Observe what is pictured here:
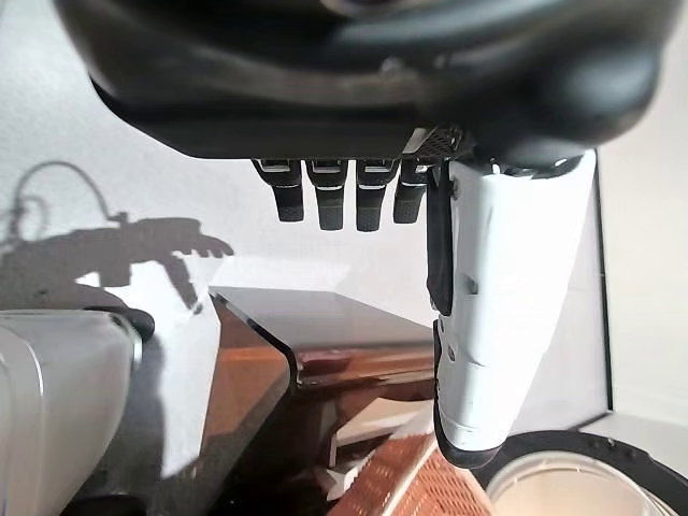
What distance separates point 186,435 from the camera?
57.3 centimetres

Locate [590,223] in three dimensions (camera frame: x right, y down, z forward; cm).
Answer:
(93.8, -11.7, 138.7)

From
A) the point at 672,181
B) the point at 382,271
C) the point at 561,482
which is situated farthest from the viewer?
the point at 672,181

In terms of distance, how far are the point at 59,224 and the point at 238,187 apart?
0.879 ft

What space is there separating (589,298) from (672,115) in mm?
693

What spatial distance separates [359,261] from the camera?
792 mm

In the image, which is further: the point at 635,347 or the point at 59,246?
the point at 635,347

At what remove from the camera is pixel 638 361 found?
127.8 cm

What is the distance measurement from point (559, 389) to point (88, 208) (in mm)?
1421

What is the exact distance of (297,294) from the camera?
0.639 meters

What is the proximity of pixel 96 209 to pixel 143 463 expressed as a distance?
401mm

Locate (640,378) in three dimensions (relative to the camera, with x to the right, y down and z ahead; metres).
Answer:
(1.043, 0.465, 1.270)

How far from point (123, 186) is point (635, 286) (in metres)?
1.608

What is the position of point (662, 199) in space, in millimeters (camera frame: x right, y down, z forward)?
(1075, -185, 1212)

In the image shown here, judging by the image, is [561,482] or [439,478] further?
[561,482]

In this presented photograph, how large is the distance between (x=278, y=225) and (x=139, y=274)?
253 millimetres

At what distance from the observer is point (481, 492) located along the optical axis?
39.4 centimetres

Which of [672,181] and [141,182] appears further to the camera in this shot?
[672,181]

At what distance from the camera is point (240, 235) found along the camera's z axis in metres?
0.644

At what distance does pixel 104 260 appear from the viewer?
20.72 inches

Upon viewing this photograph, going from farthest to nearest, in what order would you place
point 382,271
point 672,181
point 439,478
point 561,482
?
point 672,181 → point 382,271 → point 561,482 → point 439,478

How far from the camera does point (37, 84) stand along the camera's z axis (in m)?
0.494

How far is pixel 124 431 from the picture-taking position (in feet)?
1.730
